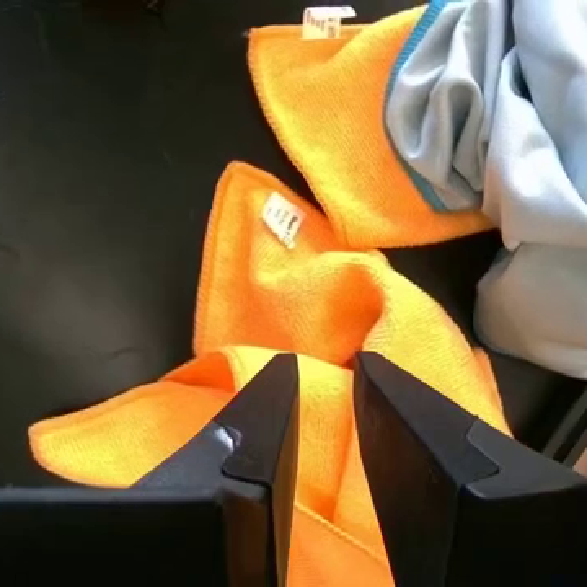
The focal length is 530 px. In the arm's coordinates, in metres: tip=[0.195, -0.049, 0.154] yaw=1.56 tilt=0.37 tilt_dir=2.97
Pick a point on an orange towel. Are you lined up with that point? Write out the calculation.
Orange towel: pixel (323, 379)
Where the gripper would land: (295, 335)
Offset right in the picture ≈ 0.011 m
Offset up in the picture ≈ -0.017 m
Picture right, in the arm's axes = (cos(yaw), sin(yaw)) = (cos(1.56), sin(1.56)) = (0.011, 1.000)
Picture up, in the arm's axes = (-sin(yaw), cos(yaw)) = (-1.000, 0.011)
Move = offset right × picture right + offset up × picture up = 0.011 × (0.011, 1.000) + (-0.017) × (-1.000, 0.011) = (0.017, 0.011) m
Target = tip + move = (0.195, -0.049) + (0.017, 0.011) = (0.212, -0.038) m
Length of the move = √(0.017² + 0.011²) = 0.02025 m
Lined up (within 0.02 m)? 0.02025 ≥ 0.02, so no
